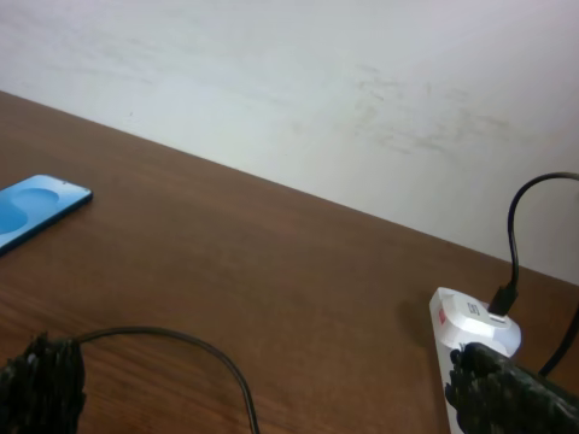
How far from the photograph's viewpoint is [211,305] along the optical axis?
35.5 centimetres

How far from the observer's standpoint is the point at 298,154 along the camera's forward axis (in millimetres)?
619

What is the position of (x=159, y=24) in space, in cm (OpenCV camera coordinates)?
(-19.2, -28.5, 56.9)

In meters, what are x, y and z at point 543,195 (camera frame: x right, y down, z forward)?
(0.373, -0.031, 0.586)

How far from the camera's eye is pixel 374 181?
2.026 feet

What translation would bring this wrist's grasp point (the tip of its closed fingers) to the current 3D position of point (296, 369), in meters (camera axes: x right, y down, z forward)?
(0.009, 0.090, 0.225)

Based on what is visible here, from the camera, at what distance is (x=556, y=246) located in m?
0.615

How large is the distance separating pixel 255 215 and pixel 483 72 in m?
0.359

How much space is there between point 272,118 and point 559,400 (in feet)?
1.868

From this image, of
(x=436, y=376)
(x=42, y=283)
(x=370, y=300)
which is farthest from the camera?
(x=370, y=300)

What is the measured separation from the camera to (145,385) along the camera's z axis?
26.9cm

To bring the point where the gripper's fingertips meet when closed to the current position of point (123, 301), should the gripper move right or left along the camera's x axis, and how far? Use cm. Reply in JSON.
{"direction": "left", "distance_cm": 13.8}

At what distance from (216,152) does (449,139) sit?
0.357 meters

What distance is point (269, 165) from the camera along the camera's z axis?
0.636 m

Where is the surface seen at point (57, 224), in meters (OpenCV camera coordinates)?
(-0.239, 0.008, 0.391)

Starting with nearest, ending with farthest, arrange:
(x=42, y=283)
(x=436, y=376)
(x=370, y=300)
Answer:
(x=42, y=283), (x=436, y=376), (x=370, y=300)

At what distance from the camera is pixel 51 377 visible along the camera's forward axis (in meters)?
0.078

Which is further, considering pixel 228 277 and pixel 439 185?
pixel 439 185

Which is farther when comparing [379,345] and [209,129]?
[209,129]

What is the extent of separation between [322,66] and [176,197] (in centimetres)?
27.5

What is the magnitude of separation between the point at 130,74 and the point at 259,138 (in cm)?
22.9

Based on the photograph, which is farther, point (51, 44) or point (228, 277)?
point (51, 44)

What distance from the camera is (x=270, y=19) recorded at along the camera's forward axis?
54.2 centimetres

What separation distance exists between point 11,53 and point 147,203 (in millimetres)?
416

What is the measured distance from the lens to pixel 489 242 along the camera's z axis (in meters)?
0.629

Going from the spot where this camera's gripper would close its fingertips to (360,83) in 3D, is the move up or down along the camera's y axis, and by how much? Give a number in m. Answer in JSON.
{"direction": "up", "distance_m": 0.224}

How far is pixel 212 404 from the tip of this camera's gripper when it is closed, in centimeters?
20.8
